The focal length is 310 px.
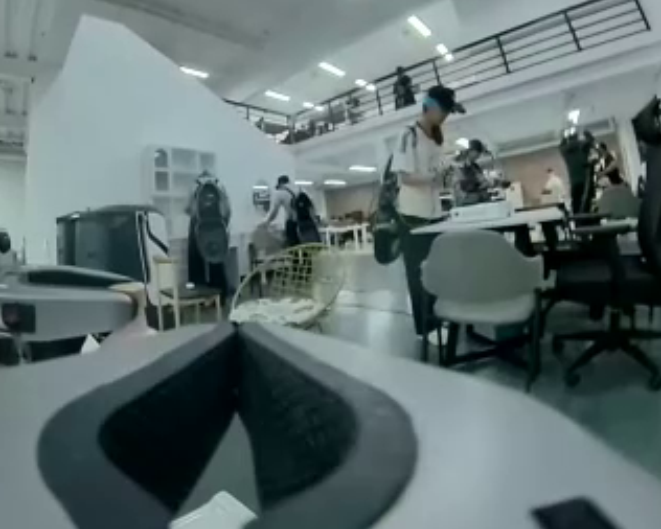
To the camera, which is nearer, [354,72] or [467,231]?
[467,231]

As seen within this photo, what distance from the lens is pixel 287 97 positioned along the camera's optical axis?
25.544 feet

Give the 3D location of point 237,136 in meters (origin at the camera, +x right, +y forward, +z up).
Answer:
(-1.283, 4.078, 1.784)

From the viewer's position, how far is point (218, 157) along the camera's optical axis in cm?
382.7

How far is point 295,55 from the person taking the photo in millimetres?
6395

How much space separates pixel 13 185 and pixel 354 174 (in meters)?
6.197

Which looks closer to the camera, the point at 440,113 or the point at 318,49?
the point at 440,113

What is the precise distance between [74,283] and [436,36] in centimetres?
863.0

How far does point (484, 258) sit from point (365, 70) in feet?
27.174

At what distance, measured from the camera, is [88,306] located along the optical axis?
171 millimetres

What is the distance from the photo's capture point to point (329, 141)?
233.07 inches

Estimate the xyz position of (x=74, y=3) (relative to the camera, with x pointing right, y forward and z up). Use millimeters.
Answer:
(-1514, 1041, 1532)

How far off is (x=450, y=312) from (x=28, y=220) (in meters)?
2.859

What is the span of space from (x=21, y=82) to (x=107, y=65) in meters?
1.030

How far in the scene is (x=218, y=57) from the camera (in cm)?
637.4

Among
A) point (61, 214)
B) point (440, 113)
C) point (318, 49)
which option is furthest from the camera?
point (318, 49)

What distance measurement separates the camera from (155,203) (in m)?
3.143

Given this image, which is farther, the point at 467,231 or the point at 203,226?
the point at 203,226

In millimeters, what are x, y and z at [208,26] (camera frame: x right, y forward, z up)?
(-2440, 5094, 5065)

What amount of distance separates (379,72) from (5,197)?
357.82 inches

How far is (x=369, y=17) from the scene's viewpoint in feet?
18.096

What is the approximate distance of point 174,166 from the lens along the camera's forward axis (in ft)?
10.775

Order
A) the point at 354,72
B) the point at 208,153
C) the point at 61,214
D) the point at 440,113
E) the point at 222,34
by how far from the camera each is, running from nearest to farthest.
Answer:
the point at 440,113 < the point at 61,214 < the point at 208,153 < the point at 222,34 < the point at 354,72
